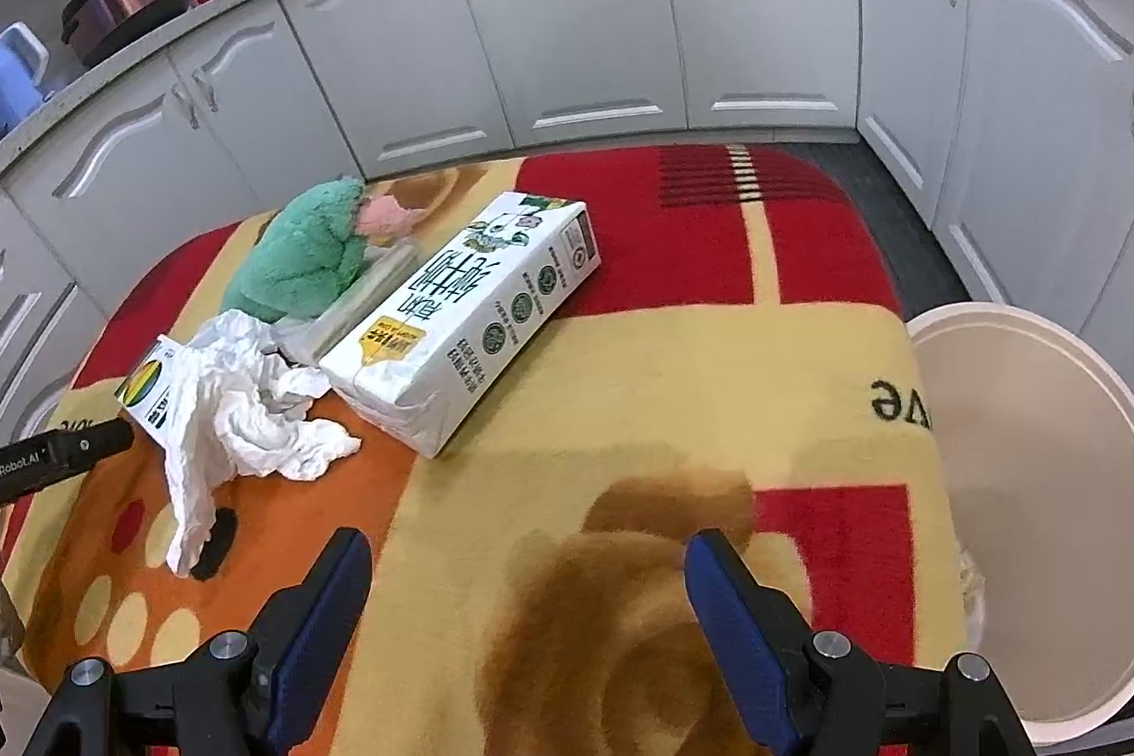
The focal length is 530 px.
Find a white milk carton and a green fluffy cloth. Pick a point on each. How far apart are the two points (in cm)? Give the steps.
White milk carton: at (472, 324), depth ≈ 18.0 cm
Green fluffy cloth: at (305, 255), depth ≈ 22.1 cm
Offset across the image ≈ 8.9 cm
Depth offset = 22.1 - 18.0 = 4.1 cm
Distance = √(offset across the image² + depth offset²) = √(8.9² + 4.1²) = 9.8 cm
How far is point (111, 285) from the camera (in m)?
0.65
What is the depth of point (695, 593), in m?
0.11
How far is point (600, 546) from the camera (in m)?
0.16
